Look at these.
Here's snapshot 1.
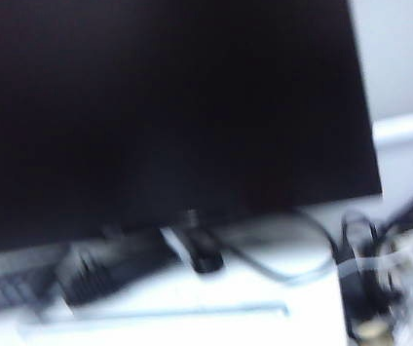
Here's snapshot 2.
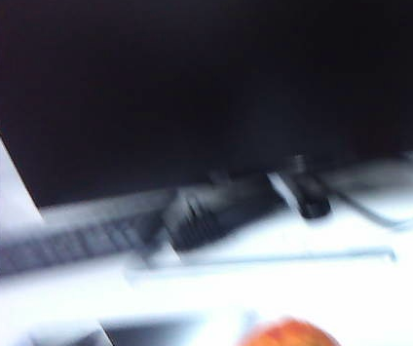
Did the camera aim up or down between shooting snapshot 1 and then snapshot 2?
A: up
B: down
B
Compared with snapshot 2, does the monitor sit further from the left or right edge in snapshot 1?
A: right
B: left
A
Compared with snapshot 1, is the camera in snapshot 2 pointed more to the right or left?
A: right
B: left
B
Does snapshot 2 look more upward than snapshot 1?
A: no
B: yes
A
